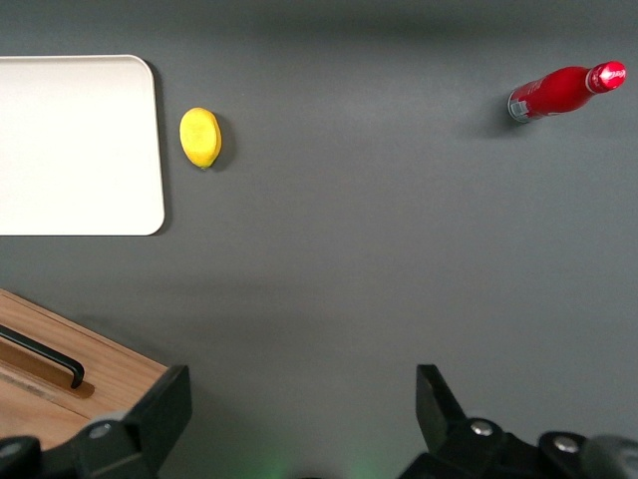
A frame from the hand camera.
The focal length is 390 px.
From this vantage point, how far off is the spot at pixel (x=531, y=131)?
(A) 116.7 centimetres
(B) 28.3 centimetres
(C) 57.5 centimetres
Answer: (C)
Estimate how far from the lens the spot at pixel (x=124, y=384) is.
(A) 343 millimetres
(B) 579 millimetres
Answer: (B)
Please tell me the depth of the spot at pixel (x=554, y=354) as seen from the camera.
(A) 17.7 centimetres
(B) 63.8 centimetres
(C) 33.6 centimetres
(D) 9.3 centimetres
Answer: (B)
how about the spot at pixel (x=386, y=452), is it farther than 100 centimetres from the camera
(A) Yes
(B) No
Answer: (B)
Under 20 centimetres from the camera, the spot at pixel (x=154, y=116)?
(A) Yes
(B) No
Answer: (B)
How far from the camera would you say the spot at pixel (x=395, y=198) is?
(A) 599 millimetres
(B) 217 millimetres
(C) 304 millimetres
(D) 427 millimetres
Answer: (A)
